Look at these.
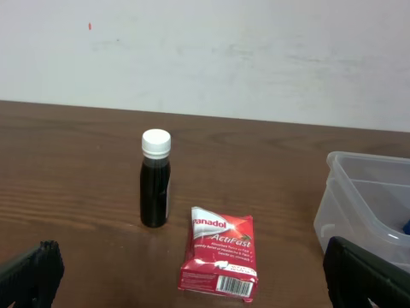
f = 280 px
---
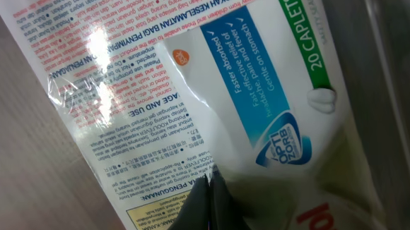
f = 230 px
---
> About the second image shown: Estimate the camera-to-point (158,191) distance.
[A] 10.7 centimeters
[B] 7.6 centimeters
A
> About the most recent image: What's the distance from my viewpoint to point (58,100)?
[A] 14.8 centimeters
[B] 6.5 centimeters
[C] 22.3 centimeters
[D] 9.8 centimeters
D
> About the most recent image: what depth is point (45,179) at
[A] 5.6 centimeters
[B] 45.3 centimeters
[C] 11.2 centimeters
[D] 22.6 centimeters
C
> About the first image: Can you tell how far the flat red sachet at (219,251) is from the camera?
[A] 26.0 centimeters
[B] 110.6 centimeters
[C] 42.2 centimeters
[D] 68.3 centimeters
A
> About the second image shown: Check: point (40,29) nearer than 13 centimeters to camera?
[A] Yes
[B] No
A
